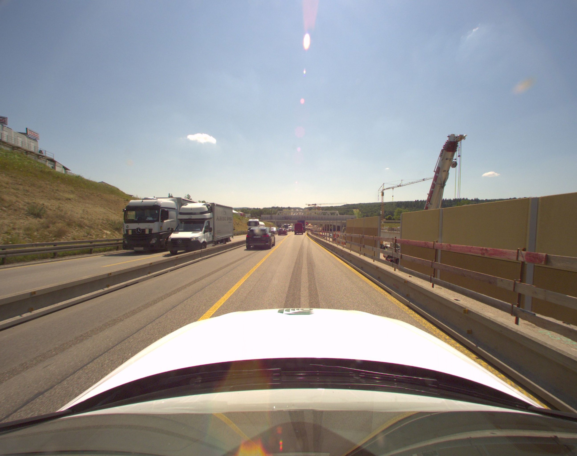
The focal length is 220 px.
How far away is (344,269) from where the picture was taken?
7.77 metres

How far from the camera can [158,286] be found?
234 inches

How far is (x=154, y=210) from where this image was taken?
47.9 feet

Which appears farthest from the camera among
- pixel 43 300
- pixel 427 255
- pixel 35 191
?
pixel 35 191

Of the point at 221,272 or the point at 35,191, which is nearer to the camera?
the point at 221,272

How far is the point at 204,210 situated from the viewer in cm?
1441

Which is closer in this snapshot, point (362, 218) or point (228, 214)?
point (228, 214)

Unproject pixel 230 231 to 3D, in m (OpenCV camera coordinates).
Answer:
(-5.32, 0.39, 18.52)

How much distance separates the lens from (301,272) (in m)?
7.37

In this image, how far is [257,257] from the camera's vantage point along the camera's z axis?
1135 cm

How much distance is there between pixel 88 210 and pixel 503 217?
3218 cm

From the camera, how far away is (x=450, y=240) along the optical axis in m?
12.3

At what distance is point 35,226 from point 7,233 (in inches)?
83.7

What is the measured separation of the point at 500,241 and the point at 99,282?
1411 centimetres

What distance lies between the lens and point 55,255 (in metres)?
11.5

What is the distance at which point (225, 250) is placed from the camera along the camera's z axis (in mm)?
14122

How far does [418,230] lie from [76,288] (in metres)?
17.5

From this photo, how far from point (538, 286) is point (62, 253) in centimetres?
2230

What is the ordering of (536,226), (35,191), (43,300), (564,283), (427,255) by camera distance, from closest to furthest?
1. (43,300)
2. (564,283)
3. (536,226)
4. (427,255)
5. (35,191)

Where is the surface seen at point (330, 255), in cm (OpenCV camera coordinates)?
(206, 157, 1190)

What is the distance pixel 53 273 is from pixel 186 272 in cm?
502

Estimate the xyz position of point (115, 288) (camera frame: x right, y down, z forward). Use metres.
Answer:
(-4.46, 1.53, 5.43)

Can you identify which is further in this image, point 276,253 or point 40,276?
point 276,253
